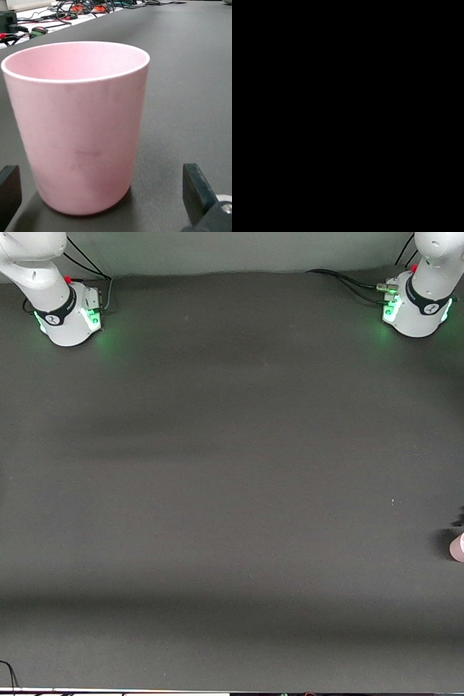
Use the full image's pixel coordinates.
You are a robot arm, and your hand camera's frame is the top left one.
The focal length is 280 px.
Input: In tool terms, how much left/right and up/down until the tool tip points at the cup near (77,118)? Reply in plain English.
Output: Go 0.01 m left and 0.05 m up.
